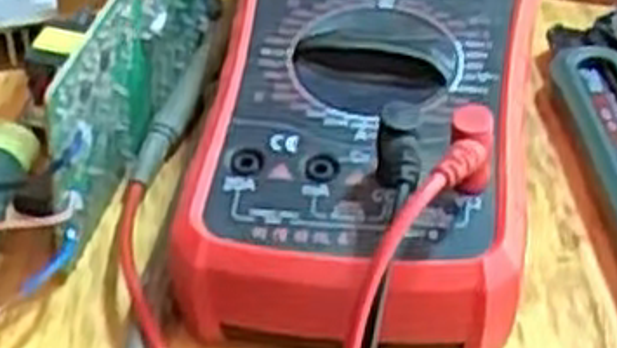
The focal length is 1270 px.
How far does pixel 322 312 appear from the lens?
0.309m

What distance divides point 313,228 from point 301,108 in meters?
0.041

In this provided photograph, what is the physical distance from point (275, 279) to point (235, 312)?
0.017m

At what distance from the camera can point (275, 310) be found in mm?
311

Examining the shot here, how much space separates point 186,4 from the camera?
0.405 metres

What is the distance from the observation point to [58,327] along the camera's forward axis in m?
0.339

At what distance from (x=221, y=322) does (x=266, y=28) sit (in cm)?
8.8

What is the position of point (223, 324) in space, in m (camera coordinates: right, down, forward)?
(-0.021, 0.037, 0.323)

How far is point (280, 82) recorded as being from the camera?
0.347m

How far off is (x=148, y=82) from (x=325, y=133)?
0.072m

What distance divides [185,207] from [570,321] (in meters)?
0.107

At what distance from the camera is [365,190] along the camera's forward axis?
319 mm

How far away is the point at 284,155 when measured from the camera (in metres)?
0.328

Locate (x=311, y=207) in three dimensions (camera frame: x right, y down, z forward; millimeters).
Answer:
(1, 8, 317)

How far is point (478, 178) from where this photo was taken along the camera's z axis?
1.020 feet

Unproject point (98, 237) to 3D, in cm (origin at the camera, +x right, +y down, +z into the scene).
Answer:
(-5.8, 1.7, 36.4)

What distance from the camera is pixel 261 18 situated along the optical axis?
0.365 m
